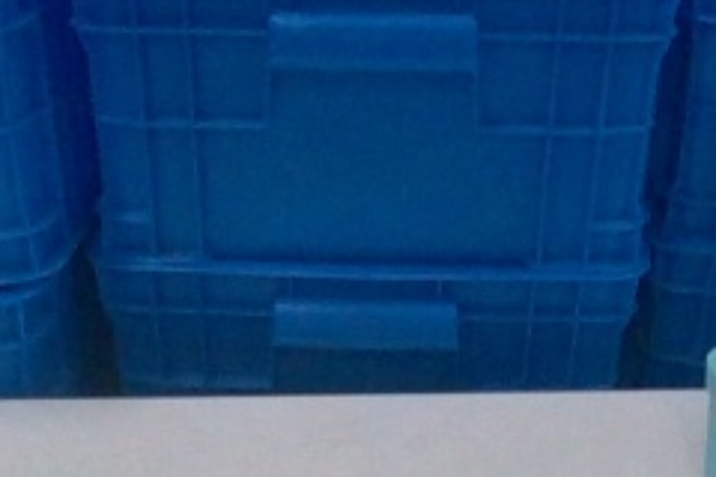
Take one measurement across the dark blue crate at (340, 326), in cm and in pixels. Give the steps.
True size ~ 28.8 cm
Edges: (114, 324), (621, 330)
Size in the image = sqrt((621 - 114)**2 + (330 - 324)**2) = 507 px
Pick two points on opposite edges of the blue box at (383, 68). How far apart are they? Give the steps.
True size ~ 28.8 cm
Edges: (90, 68), (657, 68)
Size in the image = 657 - 90 = 567 px
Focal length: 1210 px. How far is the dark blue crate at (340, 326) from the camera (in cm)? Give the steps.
Distance = focal length * true size / size in the image = 1210 * 28.8 / 507 = 68.7 cm
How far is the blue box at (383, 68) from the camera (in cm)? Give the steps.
Distance = focal length * true size / size in the image = 1210 * 28.8 / 567 = 61.5 cm
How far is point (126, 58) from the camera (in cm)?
61.0
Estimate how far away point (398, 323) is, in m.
0.669
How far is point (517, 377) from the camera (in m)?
0.702
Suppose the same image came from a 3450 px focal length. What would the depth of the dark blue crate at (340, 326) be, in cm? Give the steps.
Distance = focal length * true size / size in the image = 3450 * 28.8 / 507 = 196.0 cm
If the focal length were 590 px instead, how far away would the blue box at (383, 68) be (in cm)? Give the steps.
Distance = focal length * true size / size in the image = 590 * 28.8 / 567 = 30.0 cm
